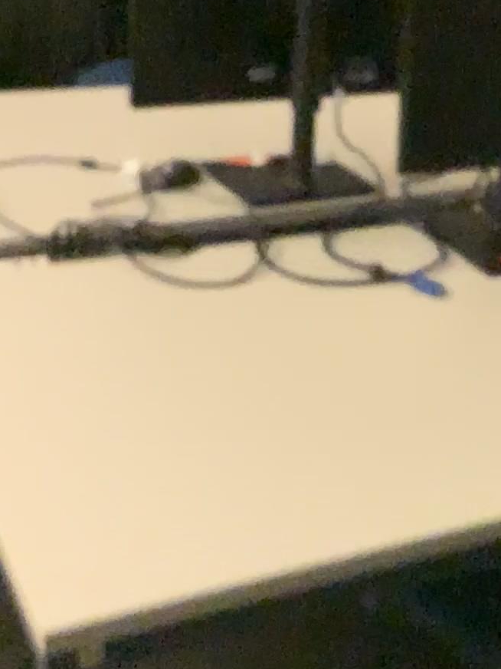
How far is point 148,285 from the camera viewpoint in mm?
1784

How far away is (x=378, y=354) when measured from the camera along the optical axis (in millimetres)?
1607

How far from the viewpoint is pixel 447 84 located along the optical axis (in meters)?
1.78

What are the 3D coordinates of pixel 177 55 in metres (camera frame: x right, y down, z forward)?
(-0.12, -0.46, 2.06)

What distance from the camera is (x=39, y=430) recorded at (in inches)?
55.2

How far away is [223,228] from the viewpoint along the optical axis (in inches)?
78.4

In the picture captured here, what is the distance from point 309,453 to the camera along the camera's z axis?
138cm

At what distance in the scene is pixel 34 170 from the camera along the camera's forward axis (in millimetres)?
2196

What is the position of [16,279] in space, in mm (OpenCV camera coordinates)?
(-325, -76, 1775)

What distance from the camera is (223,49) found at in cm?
205

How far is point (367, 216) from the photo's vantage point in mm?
2066

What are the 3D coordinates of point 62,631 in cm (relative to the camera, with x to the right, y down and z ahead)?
(-17, 26, 113)
